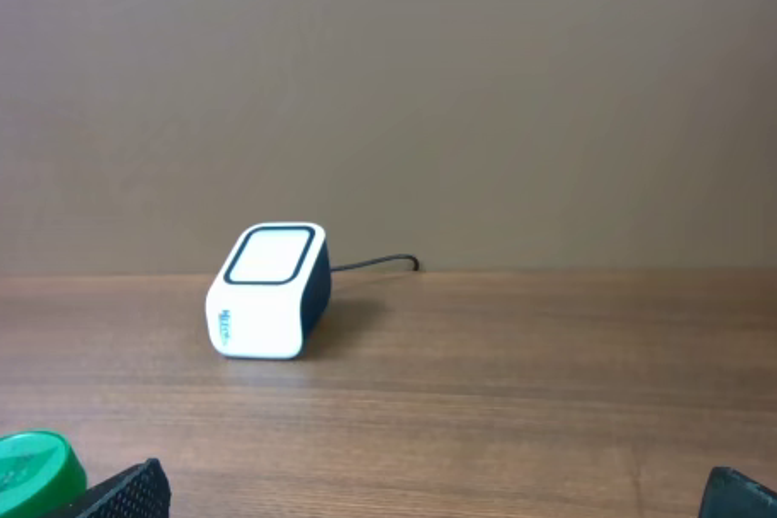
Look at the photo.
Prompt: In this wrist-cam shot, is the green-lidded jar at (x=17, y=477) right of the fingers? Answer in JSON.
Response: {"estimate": false}

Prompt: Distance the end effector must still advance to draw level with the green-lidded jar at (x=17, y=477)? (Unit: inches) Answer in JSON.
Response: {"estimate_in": 4.7}

